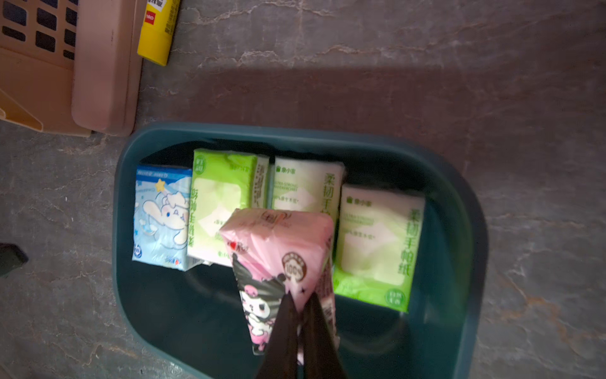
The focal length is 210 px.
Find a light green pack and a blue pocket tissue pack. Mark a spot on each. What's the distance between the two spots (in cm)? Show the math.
Light green pack: pixel (382, 216), depth ~ 13.7 cm
Blue pocket tissue pack: pixel (163, 187), depth ~ 16.0 cm
Gap in the image plane ~ 15.7 cm
Depth gap = 16.0 - 13.7 = 2.3 cm
Total distance = sqrt(gap in the image plane**2 + depth gap**2) = sqrt(15.7**2 + 2.3**2) = 15.9 cm
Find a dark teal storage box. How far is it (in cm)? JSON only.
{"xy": [181, 309], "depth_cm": 19.5}
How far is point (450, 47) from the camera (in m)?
0.148
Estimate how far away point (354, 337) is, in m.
0.175
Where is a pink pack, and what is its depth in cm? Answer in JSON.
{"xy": [278, 243], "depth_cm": 8.4}
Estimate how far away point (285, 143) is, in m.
0.128
